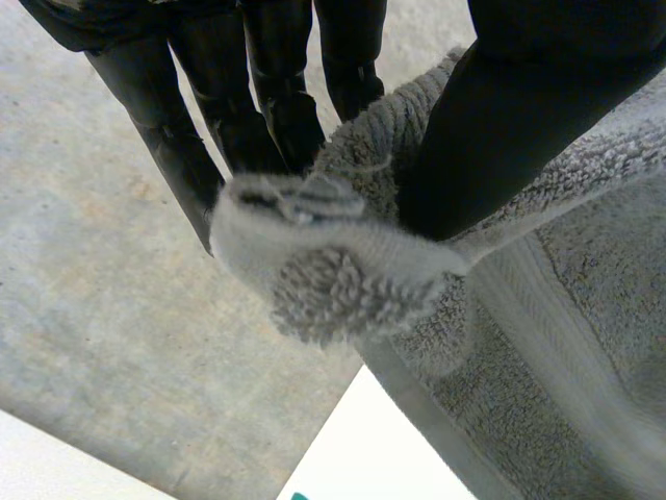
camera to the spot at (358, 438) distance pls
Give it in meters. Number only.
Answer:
0.516
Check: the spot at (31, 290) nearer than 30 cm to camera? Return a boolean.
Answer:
false
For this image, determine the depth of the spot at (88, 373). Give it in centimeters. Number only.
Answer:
53.2
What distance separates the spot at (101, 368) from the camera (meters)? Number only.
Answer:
0.535
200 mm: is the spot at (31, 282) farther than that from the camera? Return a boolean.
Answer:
true
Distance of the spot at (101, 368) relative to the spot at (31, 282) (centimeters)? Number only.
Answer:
13.9
